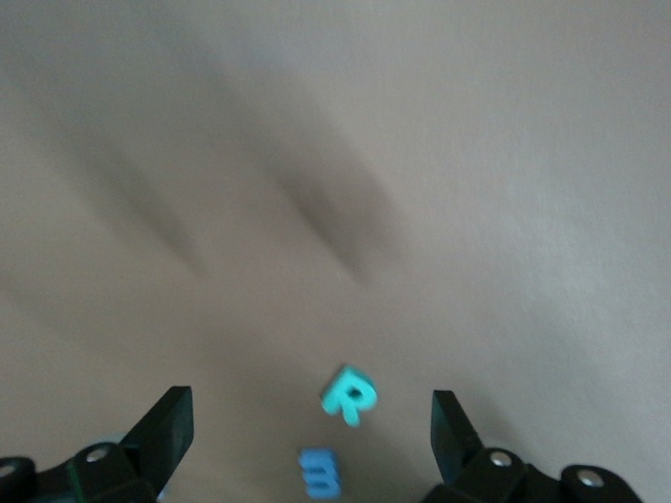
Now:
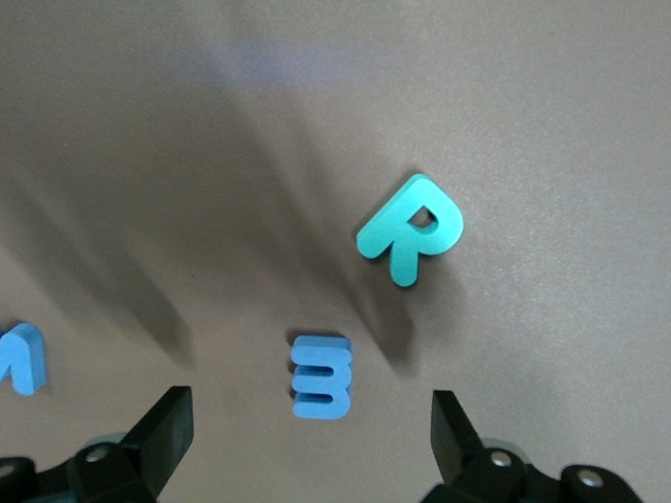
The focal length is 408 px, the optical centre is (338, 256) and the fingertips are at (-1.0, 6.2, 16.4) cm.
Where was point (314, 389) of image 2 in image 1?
[316, 480]
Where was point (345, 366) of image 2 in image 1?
[331, 467]
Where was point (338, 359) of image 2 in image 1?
[326, 464]
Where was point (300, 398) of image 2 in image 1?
[310, 486]
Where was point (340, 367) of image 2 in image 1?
[328, 468]
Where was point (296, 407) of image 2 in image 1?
[309, 491]
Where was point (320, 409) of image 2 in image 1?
[323, 492]
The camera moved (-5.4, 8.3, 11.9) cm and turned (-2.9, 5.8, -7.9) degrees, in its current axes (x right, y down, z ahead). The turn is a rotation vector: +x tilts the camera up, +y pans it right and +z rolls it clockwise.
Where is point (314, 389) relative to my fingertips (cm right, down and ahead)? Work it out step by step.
Same point in image 1: (316, 480)
Lens distortion: small
Corrected for the turn = (316, 480) rotated by (2.9, -5.8, 7.9) degrees = (246, 449)
Shift in x = 246 − 314 = -68 px
Pixels from centre = 246 − 338 = -92 px
Depth = (focal length × move right − pixels from centre × move ahead) ÷ shift = (408 × (-5.4) − (-92) × 11.9) ÷ (-68) = (-2203.2 − (-1094.8)) ÷ (-68) = -1108.4 ÷ (-68) = 16.3 cm
Right of the camera = (x − centre x) × depth ÷ focal length = (314 − 338) × 16.3 ÷ 408 = -1.0 cm
Down from the camera = (y − centre y) × depth ÷ focal length = (389 − 256) × 16.3 ÷ 408 = 5.3 cm
Offset = (right, down, depth) − fingertips = (-1.0, 5.3, 16.3) − (-1.0, 6.2, 16.4) = (0.0, -0.9, -0.1) cm
Is that point where the fingertips would close? yes
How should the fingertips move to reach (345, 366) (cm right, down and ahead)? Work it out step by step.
Same point in image 1: (331, 467)
Lens distortion: small
Corrected for the turn = (331, 467) rotated by (2.9, -5.8, 7.9) degrees = (263, 438)
Shift in x = 263 − 345 = -82 px
Pixels from centre = 263 − 338 = -75 px
Depth = (focal length × move right − pixels from centre × move ahead) ÷ shift = (408 × (-5.4) − (-75) × 11.9) ÷ (-82) = (-2203.2 − (-892.5)) ÷ (-82) = -1310.7 ÷ (-82) = 16.0 cm
Right of the camera = (x − centre x) × depth ÷ focal length = (345 − 338) × 16.0 ÷ 408 = 0.3 cm
Down from the camera = (y − centre y) × depth ÷ focal length = (366 − 256) × 16.0 ÷ 408 = 4.3 cm
Offset = (right, down, depth) − fingertips = (0.3, 4.3, 16.0) − (-1.0, 6.2, 16.4) = (1.3, -1.9, -0.4) cm
Is that point where the fingertips would close? no
